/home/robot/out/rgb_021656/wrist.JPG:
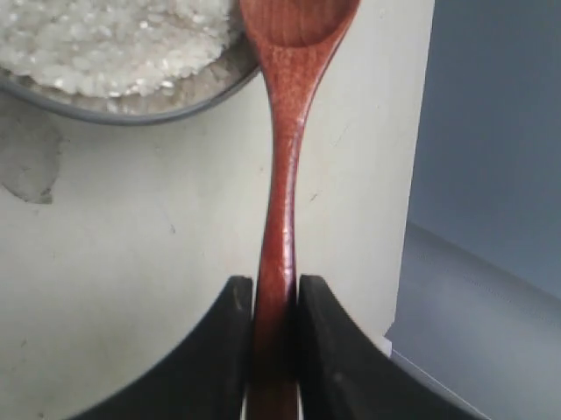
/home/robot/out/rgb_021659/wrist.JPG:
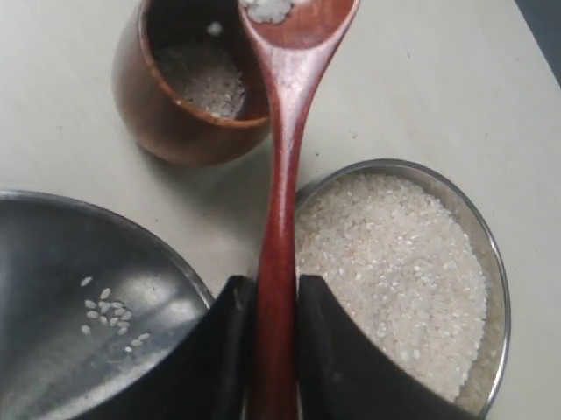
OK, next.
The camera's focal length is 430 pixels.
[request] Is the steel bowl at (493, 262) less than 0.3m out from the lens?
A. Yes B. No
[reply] A. Yes
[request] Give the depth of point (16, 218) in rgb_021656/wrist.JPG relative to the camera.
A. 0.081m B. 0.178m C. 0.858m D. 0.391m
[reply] B. 0.178m
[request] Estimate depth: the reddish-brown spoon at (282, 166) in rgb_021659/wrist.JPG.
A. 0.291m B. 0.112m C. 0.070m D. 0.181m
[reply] B. 0.112m
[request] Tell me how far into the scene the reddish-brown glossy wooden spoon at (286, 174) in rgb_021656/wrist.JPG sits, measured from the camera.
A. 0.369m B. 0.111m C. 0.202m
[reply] B. 0.111m
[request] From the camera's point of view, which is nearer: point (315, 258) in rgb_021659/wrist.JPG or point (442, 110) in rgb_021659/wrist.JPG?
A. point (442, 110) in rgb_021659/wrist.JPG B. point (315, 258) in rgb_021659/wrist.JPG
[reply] B. point (315, 258) in rgb_021659/wrist.JPG
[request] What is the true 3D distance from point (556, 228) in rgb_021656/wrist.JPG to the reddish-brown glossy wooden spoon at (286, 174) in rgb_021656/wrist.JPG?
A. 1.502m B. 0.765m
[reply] B. 0.765m
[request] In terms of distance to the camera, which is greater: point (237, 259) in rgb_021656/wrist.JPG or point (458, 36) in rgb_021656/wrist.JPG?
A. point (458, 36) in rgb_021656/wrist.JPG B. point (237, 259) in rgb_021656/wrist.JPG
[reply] A. point (458, 36) in rgb_021656/wrist.JPG
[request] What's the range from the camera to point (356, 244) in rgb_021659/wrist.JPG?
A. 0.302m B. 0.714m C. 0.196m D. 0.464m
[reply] C. 0.196m
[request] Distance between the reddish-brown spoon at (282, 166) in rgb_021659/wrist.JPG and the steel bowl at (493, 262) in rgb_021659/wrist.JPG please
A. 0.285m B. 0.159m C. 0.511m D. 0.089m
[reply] B. 0.159m
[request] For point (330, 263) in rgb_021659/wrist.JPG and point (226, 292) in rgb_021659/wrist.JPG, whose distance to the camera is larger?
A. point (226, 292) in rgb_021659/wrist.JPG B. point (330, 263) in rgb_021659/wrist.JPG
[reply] B. point (330, 263) in rgb_021659/wrist.JPG
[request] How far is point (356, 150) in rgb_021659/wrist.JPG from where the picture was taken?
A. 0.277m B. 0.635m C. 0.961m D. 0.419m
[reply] A. 0.277m
